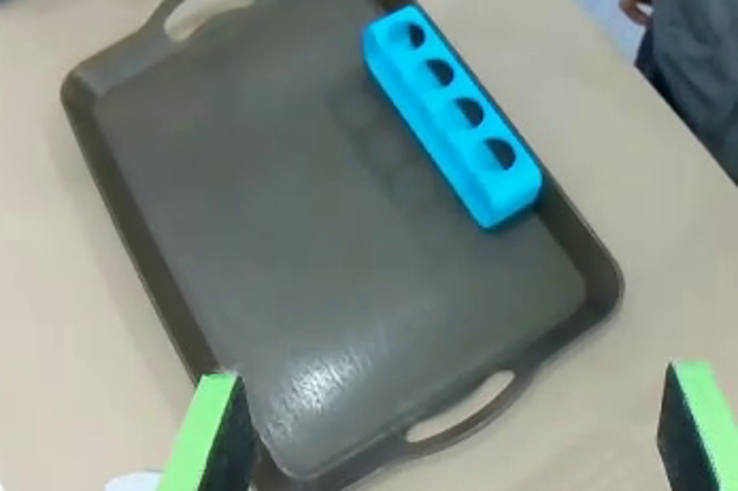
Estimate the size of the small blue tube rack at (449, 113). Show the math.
Actual size ≈ 17.4 cm
Opposite edges: (381, 19), (521, 211)
Apparent size = sqrt((521 - 381)^2 + (211 - 19)^2) = 238 px
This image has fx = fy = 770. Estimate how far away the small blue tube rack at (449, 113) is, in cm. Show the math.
Distance = focal length * actual size / apparent size = 770 * 17.4 / 238 = 56.3 cm
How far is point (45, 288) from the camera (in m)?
0.53
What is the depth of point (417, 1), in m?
0.64
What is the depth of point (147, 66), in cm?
60.8
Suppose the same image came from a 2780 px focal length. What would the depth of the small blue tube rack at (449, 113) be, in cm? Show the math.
Distance = focal length * actual size / apparent size = 2780 * 17.4 / 238 = 203.2 cm
